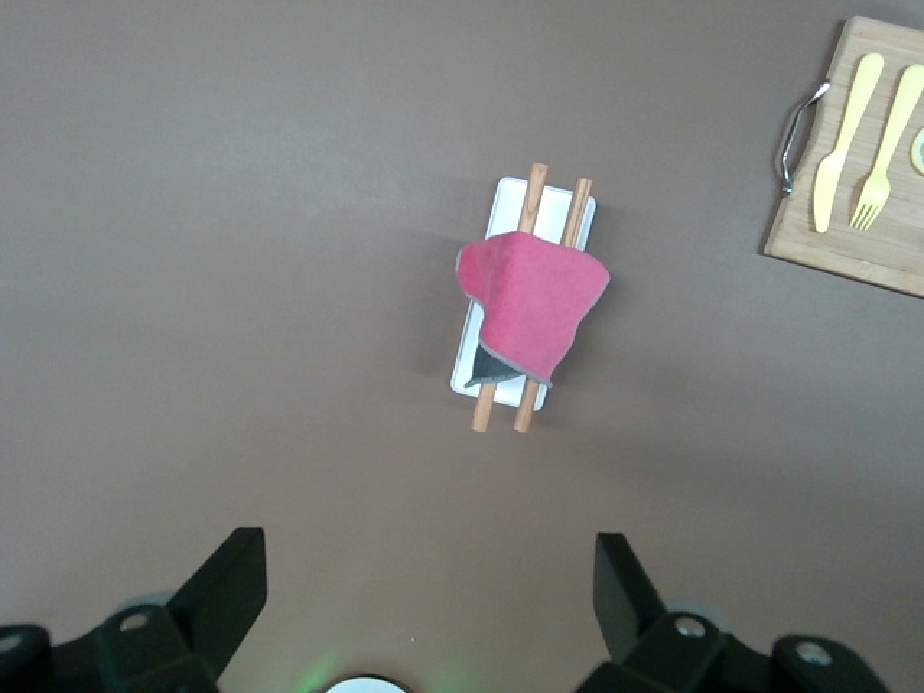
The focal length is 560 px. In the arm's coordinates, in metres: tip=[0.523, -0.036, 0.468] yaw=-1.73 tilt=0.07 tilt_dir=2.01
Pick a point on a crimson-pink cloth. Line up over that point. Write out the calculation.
Crimson-pink cloth: at (534, 285)
Going straight down, the gripper lands at: (480, 355)
Error right in the image ≈ 0.053 m
Error up in the image ≈ 0.077 m
Image right, in the arm's axes = (cos(yaw), sin(yaw)) = (cos(-1.73), sin(-1.73)) = (-0.159, -0.987)
Image up, in the arm's axes = (-sin(yaw), cos(yaw)) = (0.987, -0.159)
Move = error right · image right + error up · image up = 0.053 · (-0.159, -0.987) + 0.077 · (0.987, -0.159) = (0.068, -0.065) m
New position = tip + move = (0.523, -0.036) + (0.068, -0.065) = (0.591, -0.101) m
Length of the move = √(0.068² + (-0.065)²) = 0.094 m
Lined up to begin with (within 0.02 m)? 0.094 ≥ 0.02, so no
